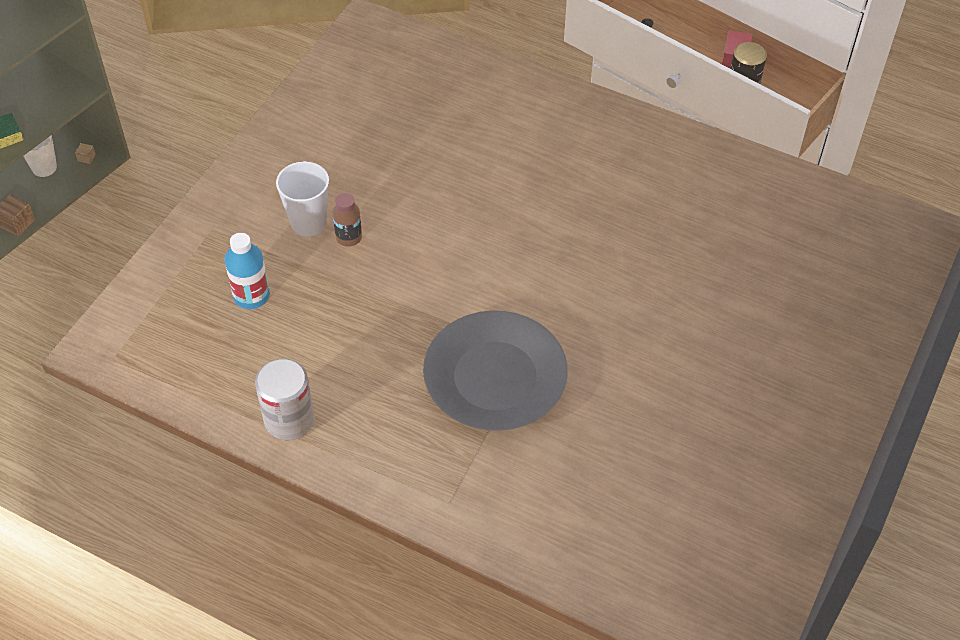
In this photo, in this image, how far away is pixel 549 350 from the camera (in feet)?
6.865

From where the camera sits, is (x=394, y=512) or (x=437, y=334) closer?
(x=394, y=512)

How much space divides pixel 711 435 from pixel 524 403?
0.277 metres

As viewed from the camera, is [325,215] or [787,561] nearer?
[787,561]

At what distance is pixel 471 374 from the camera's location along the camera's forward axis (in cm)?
208.0

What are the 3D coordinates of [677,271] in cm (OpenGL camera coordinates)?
(31.4, 7.7, -220.3)

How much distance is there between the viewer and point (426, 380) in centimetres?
205.3

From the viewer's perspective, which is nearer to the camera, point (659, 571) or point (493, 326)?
point (659, 571)

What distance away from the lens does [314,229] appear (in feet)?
7.312

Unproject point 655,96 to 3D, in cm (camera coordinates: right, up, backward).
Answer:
(39.4, 50.2, -311.2)

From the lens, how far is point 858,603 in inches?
100.75

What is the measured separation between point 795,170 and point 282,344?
906 mm

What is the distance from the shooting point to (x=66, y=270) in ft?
9.869

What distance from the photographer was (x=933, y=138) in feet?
10.656

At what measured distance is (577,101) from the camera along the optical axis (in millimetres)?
2423

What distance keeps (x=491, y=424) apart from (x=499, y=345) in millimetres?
150

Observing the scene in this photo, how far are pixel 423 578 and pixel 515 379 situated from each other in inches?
26.10
